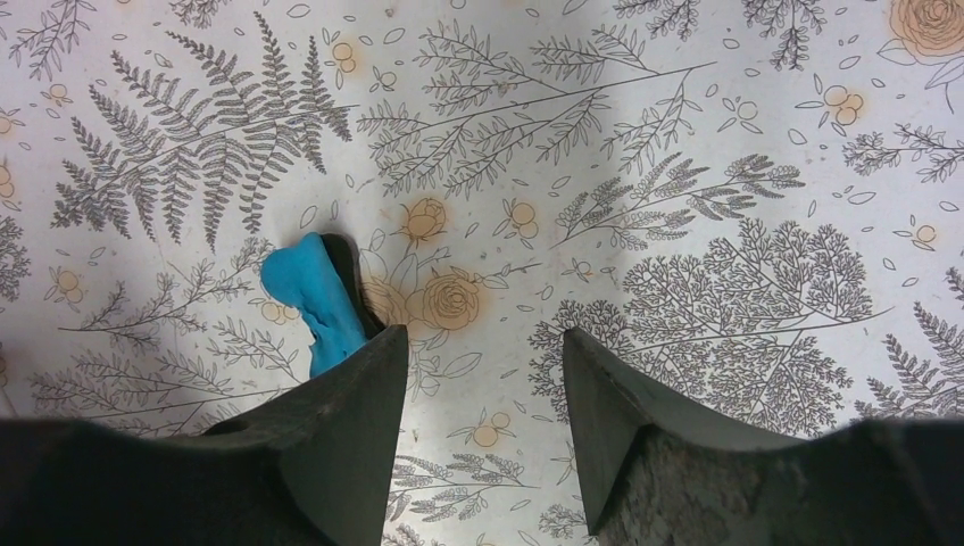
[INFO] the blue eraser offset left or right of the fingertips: Left: 79 mm
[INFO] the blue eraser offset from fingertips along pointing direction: 52 mm
